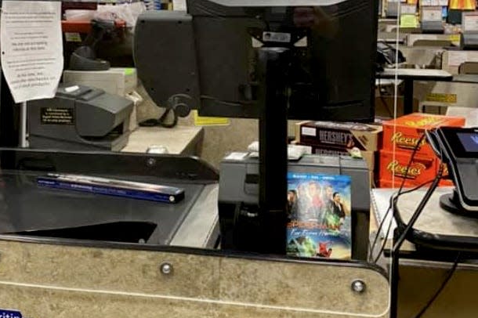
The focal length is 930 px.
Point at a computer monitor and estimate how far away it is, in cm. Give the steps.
Location: (265, 72)
Edge pixels: (136, 64), (372, 77)
Size in the image = √((372 - 136)² + (77 - 64)²) = 236 px
Real size ≈ 40.2 cm
Distance from the camera = focal length · real size / size in the image = 930 · 40.2 / 236 = 158.4 cm
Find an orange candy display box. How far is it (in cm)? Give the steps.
Location: (414, 134)
Edge pixels: (382, 143), (464, 119)
Size in the image = √((464 - 382)² + (143 - 119)²) = 85 px
Real size ≈ 22.4 cm
Distance from the camera = focal length · real size / size in the image = 930 · 22.4 / 85 = 245.1 cm
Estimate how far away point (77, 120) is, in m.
2.40
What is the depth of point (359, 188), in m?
1.58
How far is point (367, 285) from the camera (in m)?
1.49
